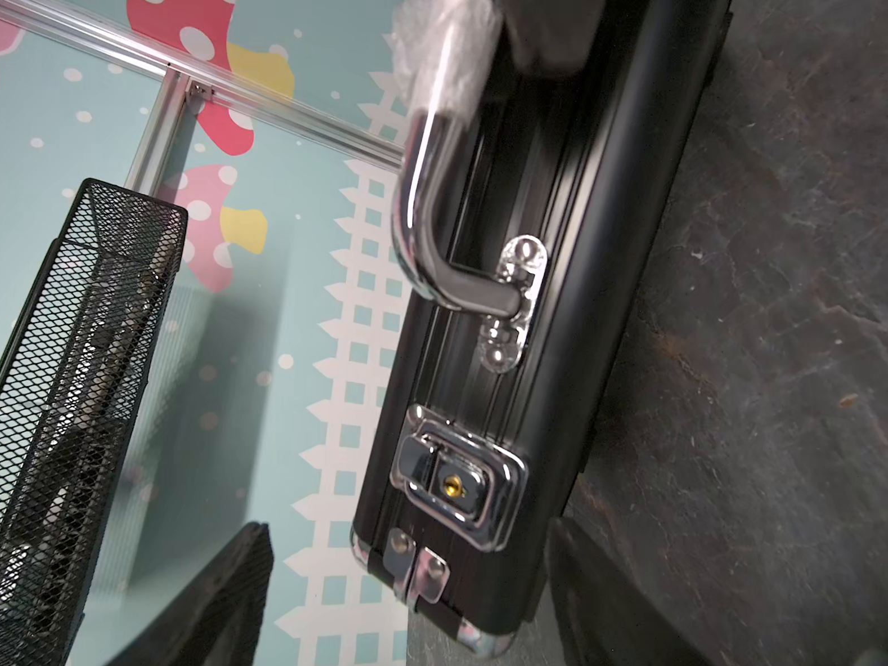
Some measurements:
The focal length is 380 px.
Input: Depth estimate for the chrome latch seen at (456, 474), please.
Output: 11.0 cm
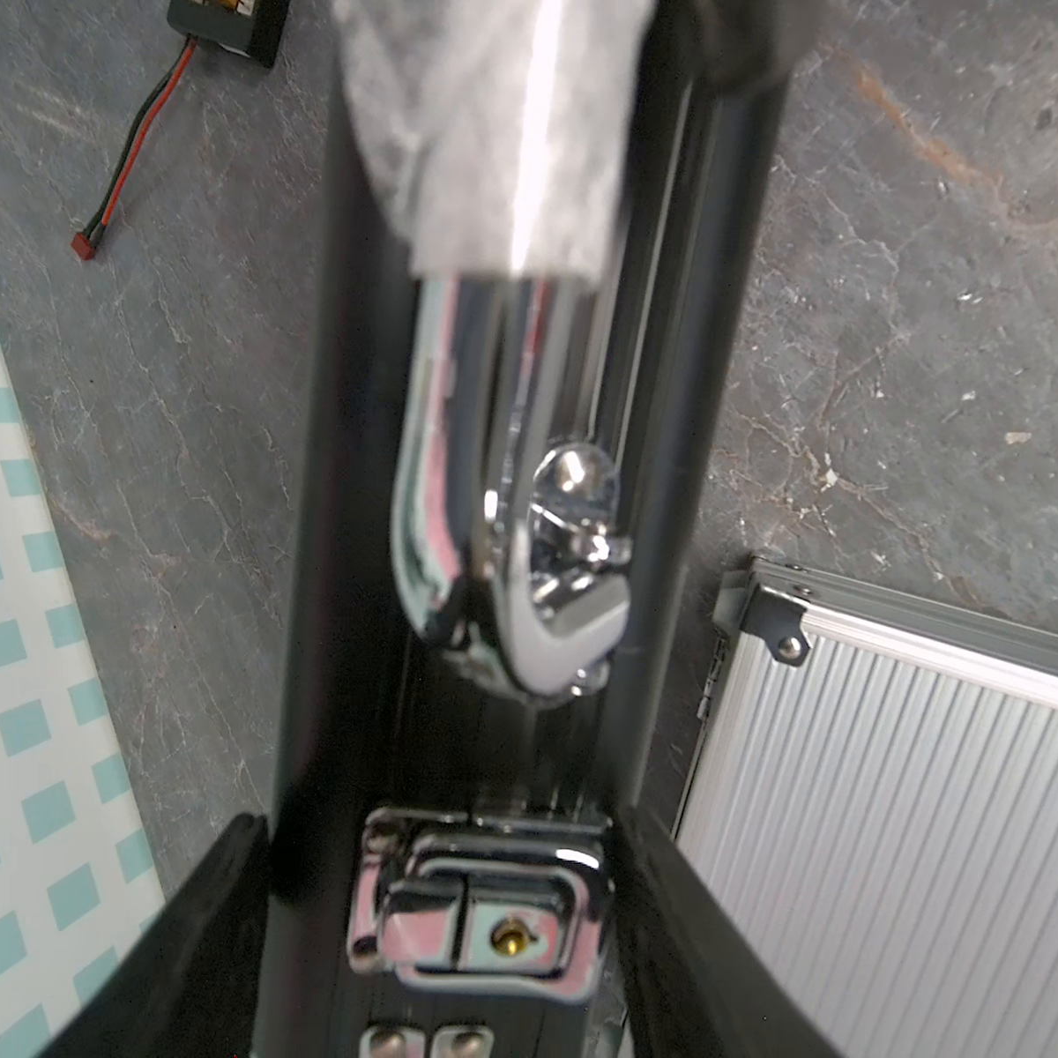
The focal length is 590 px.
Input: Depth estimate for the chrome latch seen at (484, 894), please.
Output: 8.1 cm
